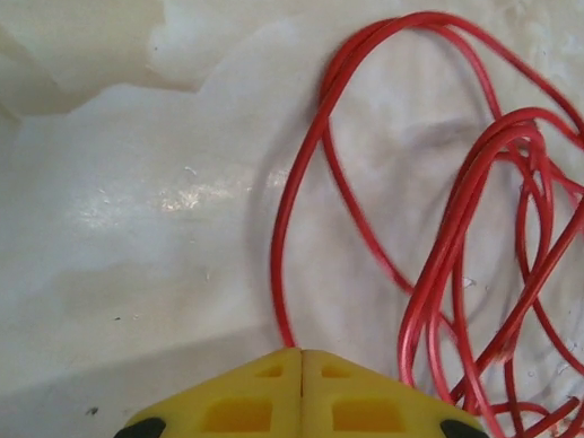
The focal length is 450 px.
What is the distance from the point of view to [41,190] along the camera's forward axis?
7.9cm

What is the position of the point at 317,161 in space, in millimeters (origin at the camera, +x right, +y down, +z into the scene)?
(7, -15, 113)

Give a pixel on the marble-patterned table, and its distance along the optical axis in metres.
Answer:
[114, 161], 0.086 metres

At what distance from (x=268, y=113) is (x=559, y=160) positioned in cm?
14.2

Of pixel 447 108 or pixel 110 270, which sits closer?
pixel 110 270

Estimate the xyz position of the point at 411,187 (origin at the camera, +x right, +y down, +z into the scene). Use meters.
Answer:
(0.036, -0.009, 0.132)

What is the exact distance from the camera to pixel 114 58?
0.086 m

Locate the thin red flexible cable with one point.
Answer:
(495, 145)

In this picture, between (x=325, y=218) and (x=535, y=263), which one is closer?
(x=325, y=218)

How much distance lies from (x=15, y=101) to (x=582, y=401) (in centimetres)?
23.2

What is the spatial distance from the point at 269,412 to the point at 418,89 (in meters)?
0.104

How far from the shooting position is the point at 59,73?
81mm

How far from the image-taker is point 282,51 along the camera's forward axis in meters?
0.107

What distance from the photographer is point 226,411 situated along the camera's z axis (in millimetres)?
74

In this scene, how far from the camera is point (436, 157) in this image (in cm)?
13.9

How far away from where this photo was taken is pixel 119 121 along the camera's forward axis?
0.087 m

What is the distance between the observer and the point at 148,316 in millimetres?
90

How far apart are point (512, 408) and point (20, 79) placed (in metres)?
0.172
